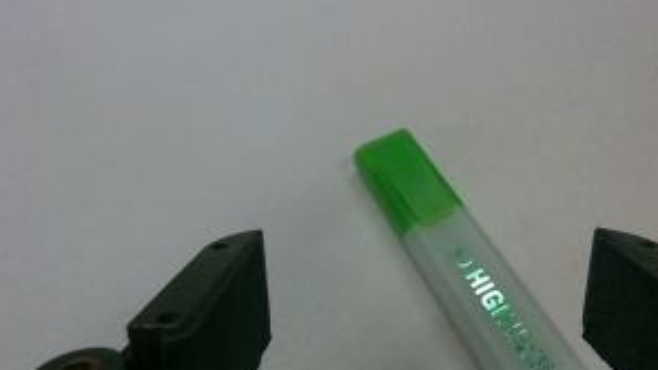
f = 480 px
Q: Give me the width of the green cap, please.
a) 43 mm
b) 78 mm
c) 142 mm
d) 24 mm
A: d
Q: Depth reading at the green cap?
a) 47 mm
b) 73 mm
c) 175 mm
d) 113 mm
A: c
